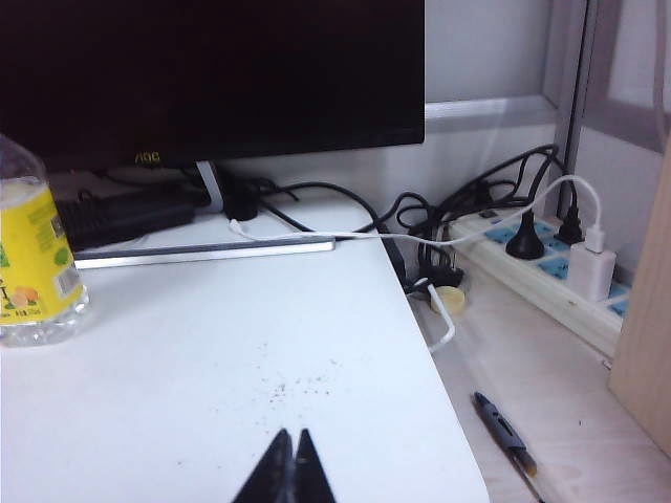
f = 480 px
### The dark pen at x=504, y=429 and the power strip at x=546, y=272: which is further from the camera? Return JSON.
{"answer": "power strip"}

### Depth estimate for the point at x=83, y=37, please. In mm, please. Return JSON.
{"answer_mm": 410}

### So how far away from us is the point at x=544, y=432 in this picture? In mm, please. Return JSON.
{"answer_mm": 319}

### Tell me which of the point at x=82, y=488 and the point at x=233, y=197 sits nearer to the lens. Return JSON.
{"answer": "point at x=82, y=488"}

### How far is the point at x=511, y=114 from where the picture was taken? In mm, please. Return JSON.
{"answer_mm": 582}

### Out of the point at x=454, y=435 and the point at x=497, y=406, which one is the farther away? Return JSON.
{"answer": "point at x=497, y=406"}

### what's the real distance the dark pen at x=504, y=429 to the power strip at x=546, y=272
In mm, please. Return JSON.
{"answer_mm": 177}

